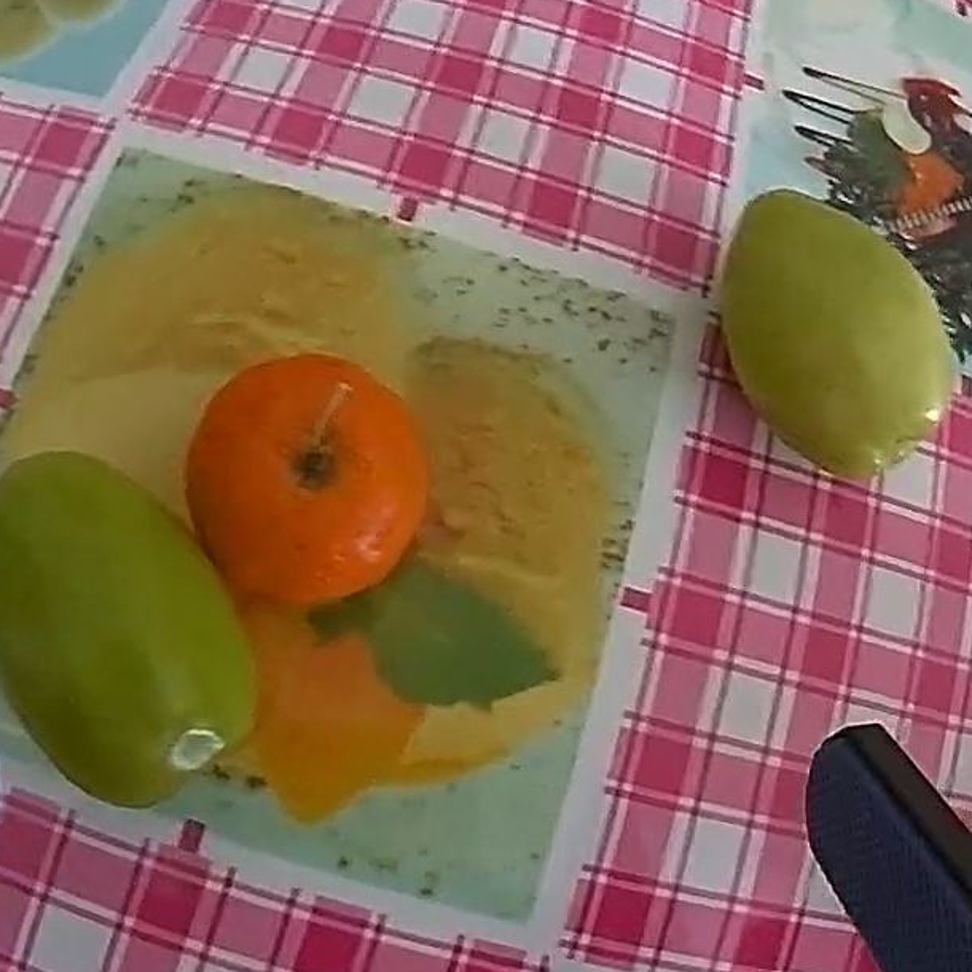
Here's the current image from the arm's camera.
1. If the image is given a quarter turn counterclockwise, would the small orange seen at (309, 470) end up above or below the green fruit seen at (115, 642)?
above
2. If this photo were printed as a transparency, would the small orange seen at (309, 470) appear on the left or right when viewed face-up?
left
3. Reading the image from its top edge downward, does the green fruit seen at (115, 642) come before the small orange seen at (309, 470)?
no
